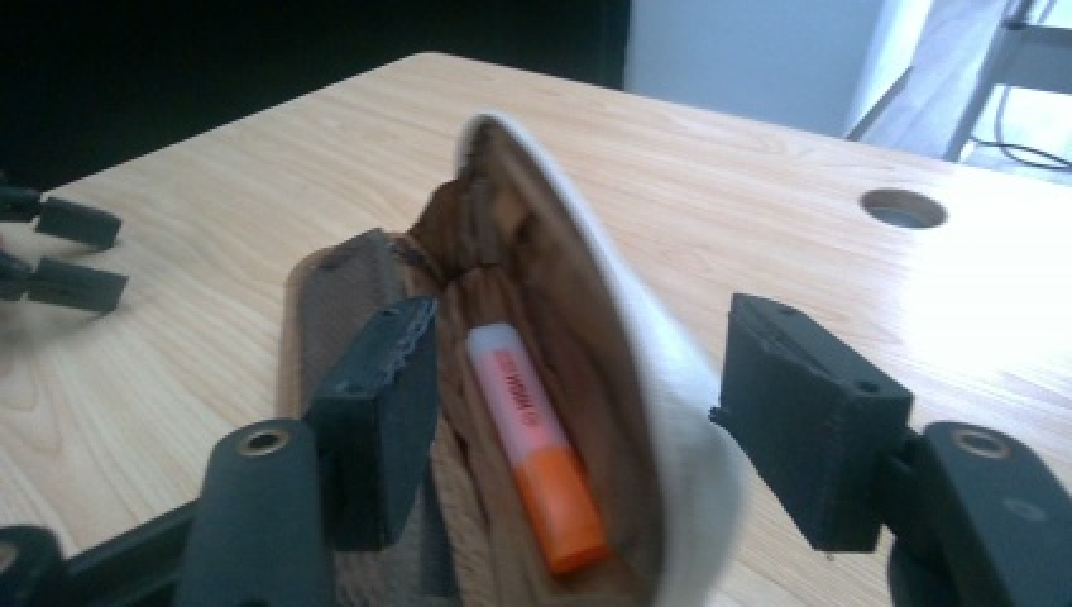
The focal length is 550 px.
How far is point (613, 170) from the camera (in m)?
0.414
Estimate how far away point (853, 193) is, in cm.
37.3
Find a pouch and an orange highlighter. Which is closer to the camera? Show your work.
Pouch: pixel (570, 292), depth: about 17.9 cm
Orange highlighter: pixel (549, 474), depth: about 20.0 cm
Depths: 17.9 < 20.0
Closer: pouch
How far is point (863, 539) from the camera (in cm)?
7.3
